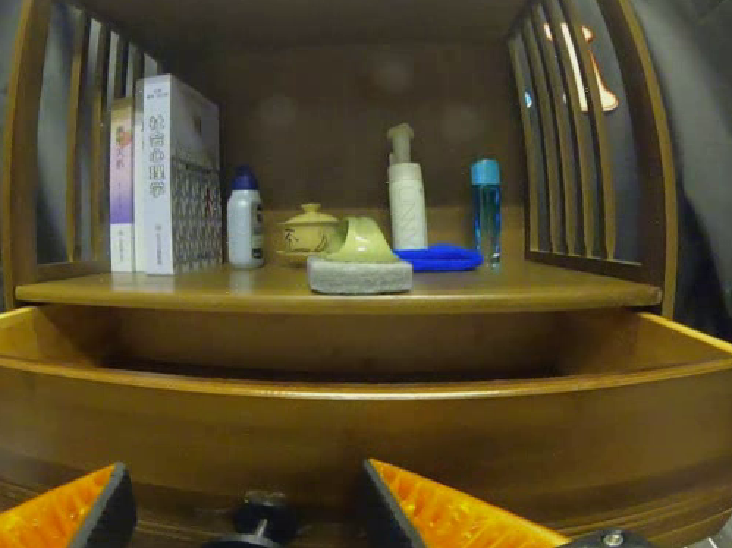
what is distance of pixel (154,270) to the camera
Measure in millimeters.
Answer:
Roughly 475 millimeters.
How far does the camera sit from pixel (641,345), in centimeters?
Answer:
Close to 32.3 centimeters.
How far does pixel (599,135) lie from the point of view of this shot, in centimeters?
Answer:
Roughly 41.5 centimeters.
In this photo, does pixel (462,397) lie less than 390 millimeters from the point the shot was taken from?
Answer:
Yes
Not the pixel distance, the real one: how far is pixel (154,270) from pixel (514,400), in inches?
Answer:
About 16.5 inches, straight-line.
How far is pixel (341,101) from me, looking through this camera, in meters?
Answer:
About 0.667 meters.
